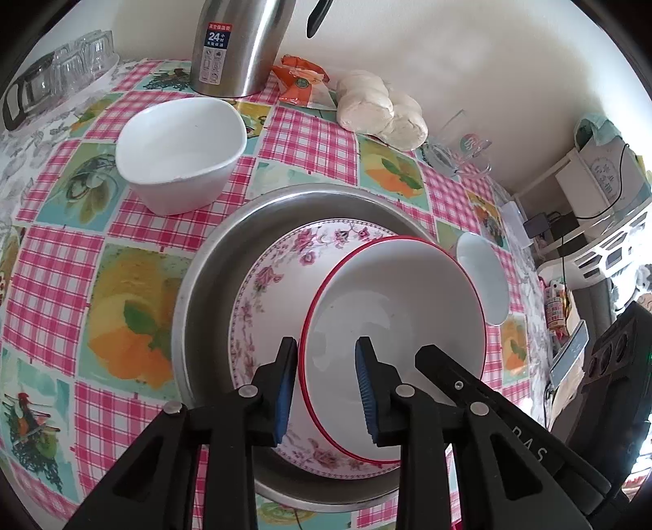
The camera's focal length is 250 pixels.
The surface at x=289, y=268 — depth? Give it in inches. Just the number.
6.6
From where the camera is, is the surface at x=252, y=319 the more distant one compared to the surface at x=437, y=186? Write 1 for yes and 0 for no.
0
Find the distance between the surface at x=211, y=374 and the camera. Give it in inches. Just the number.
4.5
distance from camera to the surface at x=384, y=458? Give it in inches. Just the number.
4.0
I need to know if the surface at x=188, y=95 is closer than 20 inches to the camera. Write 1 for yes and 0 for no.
1
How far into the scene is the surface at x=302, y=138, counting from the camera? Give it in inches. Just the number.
10.9
